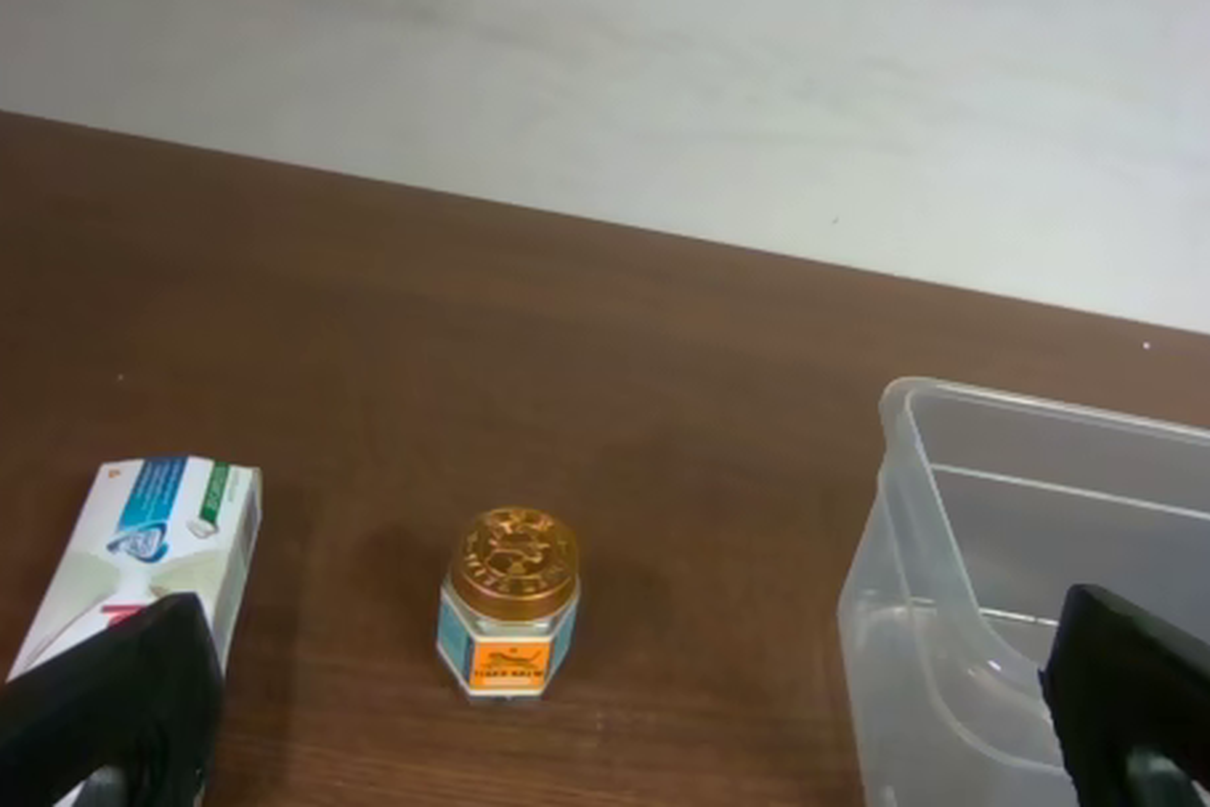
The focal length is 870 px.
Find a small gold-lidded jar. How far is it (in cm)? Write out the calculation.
Location: (513, 580)
Edge pixels: (509, 508), (509, 696)
Span in the image = 696 - 508 = 188 px
Physical span ~ 5.9 cm
Distance from the camera = focal length * physical span / span in the image = 870 * 5.9 / 188 = 27.3 cm
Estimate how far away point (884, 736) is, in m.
0.269
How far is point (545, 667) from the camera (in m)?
0.268
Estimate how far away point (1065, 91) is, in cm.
56.9
